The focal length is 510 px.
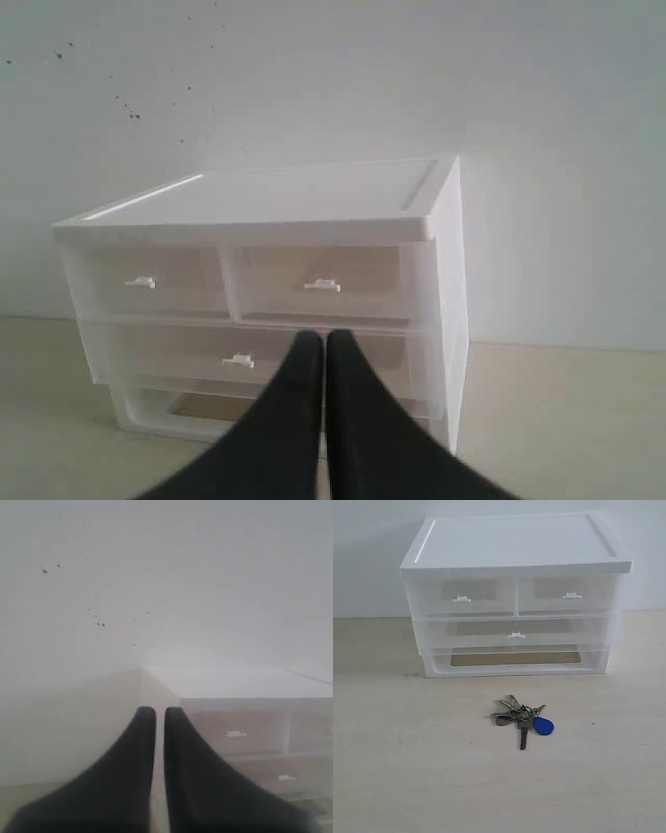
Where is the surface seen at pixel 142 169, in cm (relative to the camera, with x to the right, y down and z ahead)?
(-27.2, -8.5, 73.9)

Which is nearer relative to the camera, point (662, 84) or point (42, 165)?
point (662, 84)

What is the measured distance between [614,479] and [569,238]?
24.7 cm

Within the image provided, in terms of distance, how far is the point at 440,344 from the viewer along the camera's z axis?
40.5 cm

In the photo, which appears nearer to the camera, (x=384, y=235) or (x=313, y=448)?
(x=313, y=448)

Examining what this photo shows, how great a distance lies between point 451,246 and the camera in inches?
19.04

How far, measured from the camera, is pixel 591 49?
50.3 centimetres

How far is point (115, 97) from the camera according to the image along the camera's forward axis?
0.716m

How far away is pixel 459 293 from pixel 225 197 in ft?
0.872

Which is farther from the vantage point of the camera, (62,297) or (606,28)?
(62,297)

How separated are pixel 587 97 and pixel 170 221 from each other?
42.1cm

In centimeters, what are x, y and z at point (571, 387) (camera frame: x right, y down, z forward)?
(25.0, 16.5, 54.0)

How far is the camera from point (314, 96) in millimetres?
613

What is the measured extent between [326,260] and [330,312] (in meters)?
0.046

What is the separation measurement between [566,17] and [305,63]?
0.278 metres

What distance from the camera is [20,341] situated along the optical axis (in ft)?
2.722

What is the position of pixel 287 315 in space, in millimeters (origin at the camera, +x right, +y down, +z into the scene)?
(-38, 75, 440)

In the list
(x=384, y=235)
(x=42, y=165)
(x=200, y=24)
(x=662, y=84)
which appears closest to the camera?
(x=384, y=235)

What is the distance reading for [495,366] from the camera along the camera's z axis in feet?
1.950

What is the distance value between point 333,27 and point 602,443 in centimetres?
49.3

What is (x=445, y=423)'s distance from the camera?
42.7 centimetres

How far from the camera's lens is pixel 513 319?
62.2cm

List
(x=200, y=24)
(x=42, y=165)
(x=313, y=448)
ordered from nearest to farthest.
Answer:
1. (x=313, y=448)
2. (x=200, y=24)
3. (x=42, y=165)
